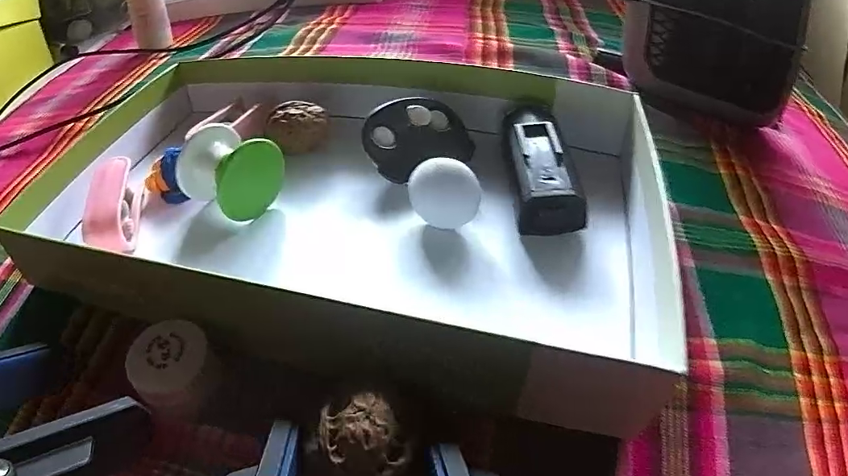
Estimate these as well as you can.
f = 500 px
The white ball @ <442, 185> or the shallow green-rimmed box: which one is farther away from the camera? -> the white ball
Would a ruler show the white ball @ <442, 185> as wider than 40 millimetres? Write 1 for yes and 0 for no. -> 0
